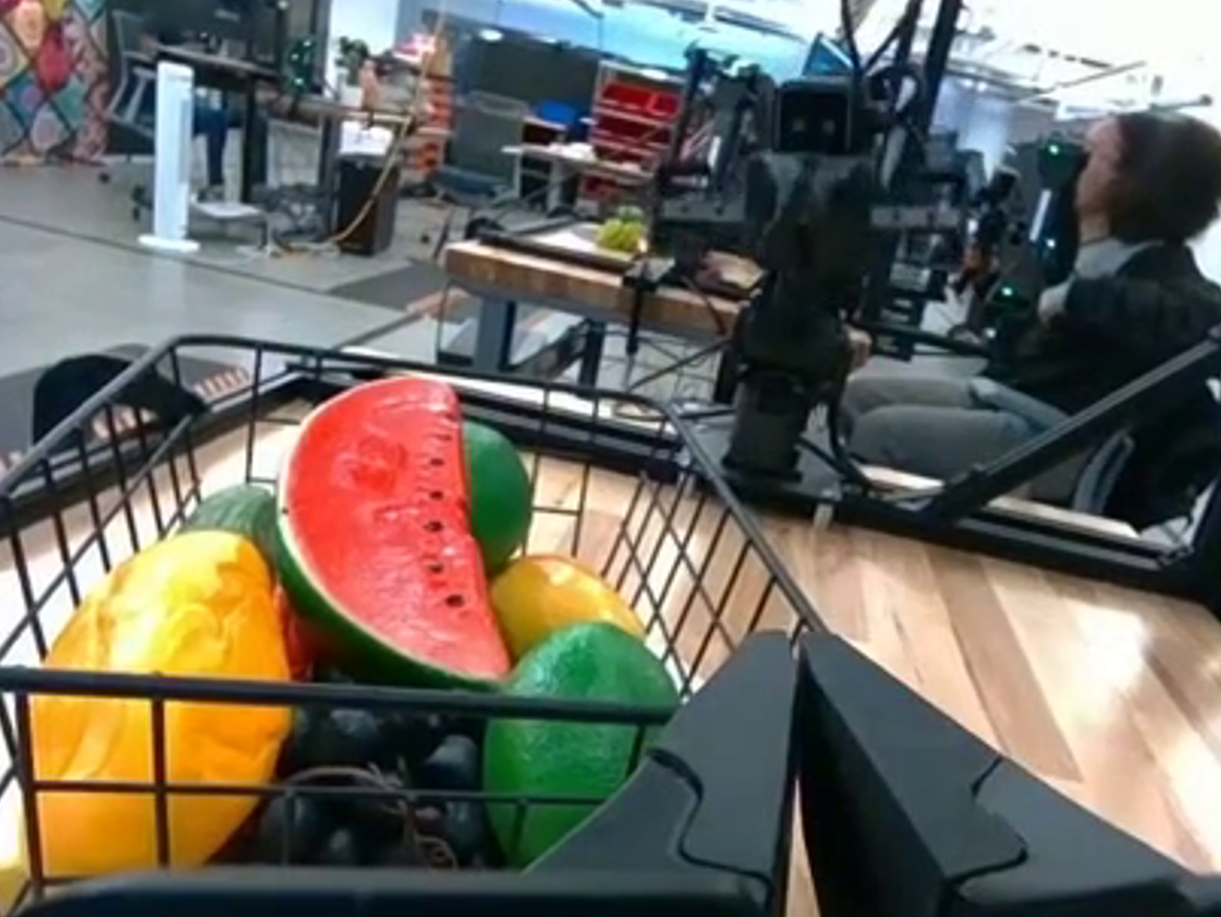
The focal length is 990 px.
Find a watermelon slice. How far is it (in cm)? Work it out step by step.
Pixel: (387, 633)
Edges: (281, 564), (469, 526)
Size in the image = √((469 − 281)² + (564 − 526)²) = 192 px
Actual size ≈ 6.2 cm
Distance = focal length × actual size ÷ size in the image = 990 × 6.2 ÷ 192 = 32.0 cm
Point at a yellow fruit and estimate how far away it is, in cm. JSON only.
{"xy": [548, 593], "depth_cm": 37.0}
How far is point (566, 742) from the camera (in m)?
0.27
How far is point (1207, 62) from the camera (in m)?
4.54
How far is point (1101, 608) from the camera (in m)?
0.71
